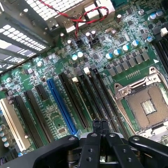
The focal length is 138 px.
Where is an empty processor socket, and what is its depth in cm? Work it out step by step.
Position in the image: (148, 105)
Opposite edges: (140, 89), (157, 124)
Size in the image = sqrt((157 - 140)**2 + (124 - 89)**2) = 39 px
Physical size ~ 5.7 cm
Distance = focal length * physical size / size in the image = 138 * 5.7 / 39 = 20.2 cm
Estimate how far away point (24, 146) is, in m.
0.207
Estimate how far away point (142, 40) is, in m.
0.199
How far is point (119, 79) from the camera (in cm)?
20.4
